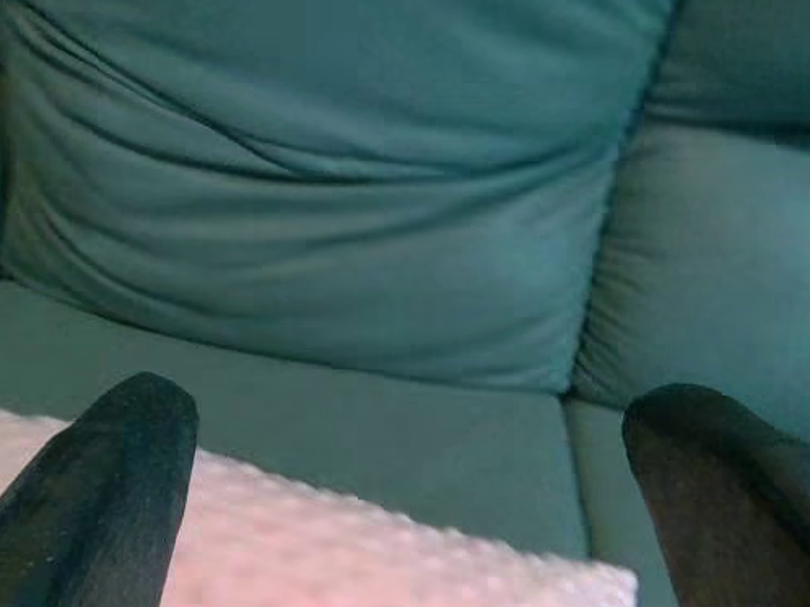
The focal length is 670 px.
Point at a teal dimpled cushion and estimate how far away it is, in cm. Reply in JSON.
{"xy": [342, 173], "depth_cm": 49.7}
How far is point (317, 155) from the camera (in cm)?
49.1
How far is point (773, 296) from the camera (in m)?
0.520
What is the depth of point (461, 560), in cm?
31.9
